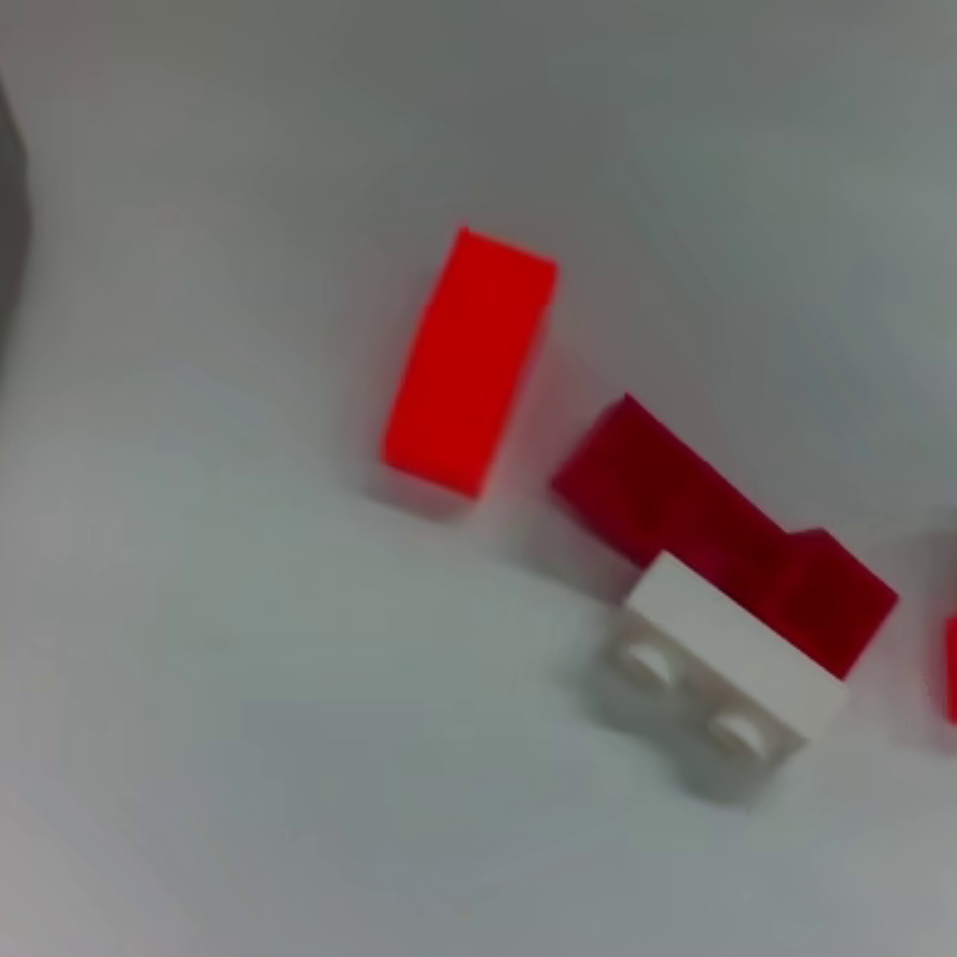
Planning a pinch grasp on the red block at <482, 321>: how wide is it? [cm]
Approximately 1.6 centimetres
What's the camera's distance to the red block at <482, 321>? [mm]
Approximately 211 millimetres
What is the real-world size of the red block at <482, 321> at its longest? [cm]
Approximately 3.5 centimetres
